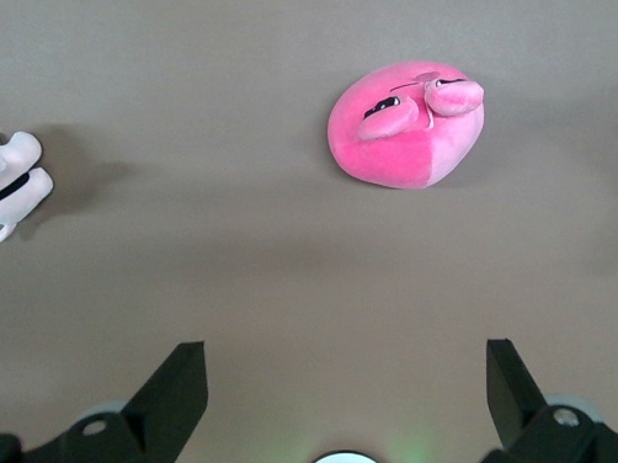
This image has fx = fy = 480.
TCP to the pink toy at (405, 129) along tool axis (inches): 13
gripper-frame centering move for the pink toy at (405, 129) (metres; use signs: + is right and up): (0.04, 0.07)
